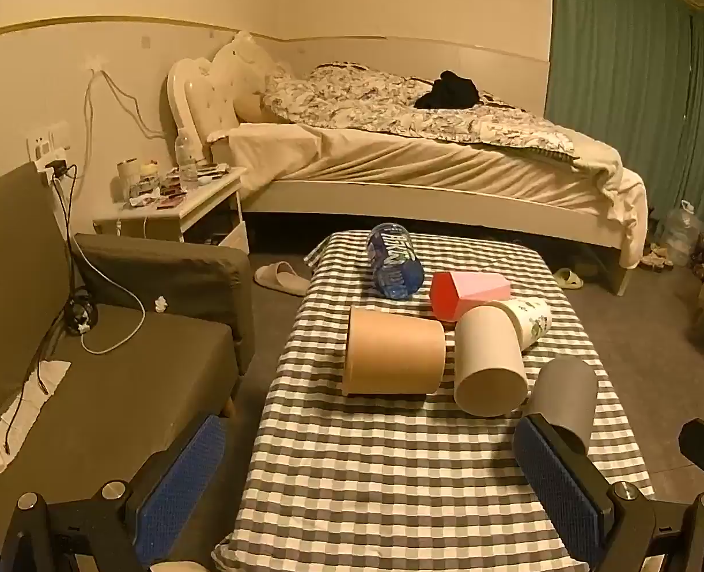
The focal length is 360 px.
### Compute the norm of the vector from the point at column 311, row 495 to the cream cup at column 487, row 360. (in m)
~0.190 meters

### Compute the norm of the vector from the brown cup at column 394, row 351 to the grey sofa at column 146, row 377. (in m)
~0.559 meters

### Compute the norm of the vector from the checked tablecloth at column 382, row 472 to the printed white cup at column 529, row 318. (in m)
~0.227 meters

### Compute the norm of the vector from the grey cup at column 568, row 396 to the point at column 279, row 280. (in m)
~1.244 meters

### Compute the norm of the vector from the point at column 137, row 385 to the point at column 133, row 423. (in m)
~0.095 meters

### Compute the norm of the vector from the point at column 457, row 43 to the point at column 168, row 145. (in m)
~2.166 meters

